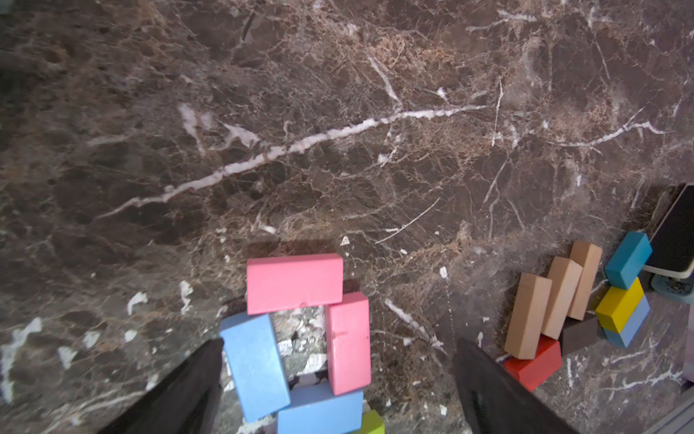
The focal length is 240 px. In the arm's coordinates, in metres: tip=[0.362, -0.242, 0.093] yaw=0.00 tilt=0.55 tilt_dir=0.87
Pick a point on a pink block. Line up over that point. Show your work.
Pink block: pixel (290, 282)
Going straight down, the gripper lands at: (303, 296)
Error right in the image ≈ -0.008 m
Error up in the image ≈ 0.009 m
Image right, in the arm's axes = (cos(yaw), sin(yaw)) = (cos(0.00), sin(0.00)) = (1.000, 0.000)
Image up, in the arm's axes = (-sin(yaw), cos(yaw)) = (0.000, 1.000)
Move = error right × image right + error up × image up = -0.008 × (1.000, 0.000) + 0.009 × (0.000, 1.000) = (-0.008, 0.009) m
Goal = tip + move = (0.362, -0.242) + (-0.008, 0.009) = (0.354, -0.233) m
Distance to move = √((-0.008)² + 0.009²) = 0.012 m
Lined up before the move (within 0.02 m)? 0.012 < 0.02, so yes
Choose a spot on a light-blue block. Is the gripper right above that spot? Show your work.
Light-blue block: pixel (247, 332)
Going straight down, the gripper lands at: (303, 296)
Error right in the image ≈ -0.033 m
Error up in the image ≈ -0.017 m
Image right, in the arm's axes = (cos(yaw), sin(yaw)) = (cos(0.00), sin(0.00)) = (1.000, 0.000)
Image up, in the arm's axes = (-sin(yaw), cos(yaw)) = (0.000, 1.000)
Move = error right × image right + error up × image up = -0.033 × (1.000, 0.000) + (-0.017) × (0.000, 1.000) = (-0.033, -0.017) m
Goal = tip + move = (0.362, -0.242) + (-0.033, -0.017) = (0.329, -0.259) m
Distance to move = √((-0.033)² + (-0.017)²) = 0.037 m
Lined up (within 0.02 m)? 0.037 ≥ 0.02, so no
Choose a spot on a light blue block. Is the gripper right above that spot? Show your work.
Light blue block: pixel (625, 266)
Going straight down, the gripper lands at: (303, 296)
Error right in the image ≈ 0.363 m
Error up in the image ≈ -0.013 m (measured parallel to the ground, though from here the point appears above the landing spot)
Image right, in the arm's axes = (cos(yaw), sin(yaw)) = (cos(0.00), sin(0.00)) = (1.000, 0.000)
Image up, in the arm's axes = (-sin(yaw), cos(yaw)) = (0.000, 1.000)
Move = error right × image right + error up × image up = 0.363 × (1.000, 0.000) + (-0.013) × (0.000, 1.000) = (0.363, -0.013) m
Goal = tip + move = (0.362, -0.242) + (0.363, -0.013) = (0.725, -0.255) m
Distance to move = √(0.363² + (-0.013)²) = 0.363 m
Lined up (within 0.02 m)? 0.363 ≥ 0.02, so no
